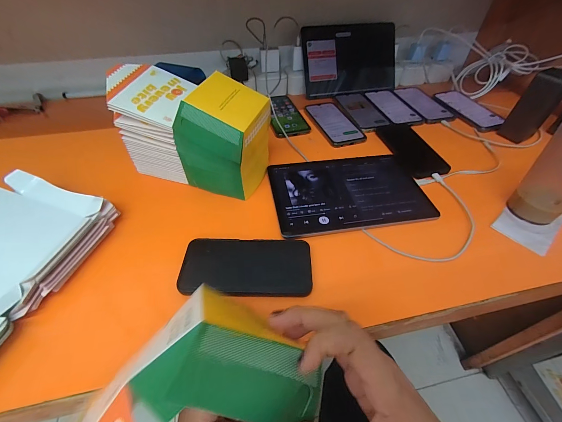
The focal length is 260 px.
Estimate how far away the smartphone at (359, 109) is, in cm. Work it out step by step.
Edge pixels: (335, 97), (389, 123)
Physical size across the line of sight ~ 14.5 cm
Apparent size = sqrt((389 - 335)**2 + (123 - 97)**2) = 60 px
Distance = focal length * physical size / apparent size = 260 * 14.5 / 60 = 62.8 cm
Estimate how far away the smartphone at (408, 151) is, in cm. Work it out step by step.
Edge pixels: (388, 125), (440, 174)
Physical size across the line of sight ~ 14.4 cm
Apparent size = sqrt((440 - 388)**2 + (174 - 125)**2) = 71 px
Distance = focal length * physical size / apparent size = 260 * 14.4 / 71 = 52.7 cm
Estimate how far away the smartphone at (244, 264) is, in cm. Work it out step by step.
Edge pixels: (180, 267), (312, 269)
Physical size across the line of sight ~ 17.0 cm
Apparent size = sqrt((312 - 180)**2 + (269 - 267)**2) = 132 px
Distance = focal length * physical size / apparent size = 260 * 17.0 / 132 = 33.5 cm
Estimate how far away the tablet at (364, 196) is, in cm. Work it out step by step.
Edge pixels: (275, 208), (422, 189)
Physical size across the line of sight ~ 25.2 cm
Apparent size = sqrt((422 - 275)**2 + (208 - 189)**2) = 148 px
Distance = focal length * physical size / apparent size = 260 * 25.2 / 148 = 44.3 cm
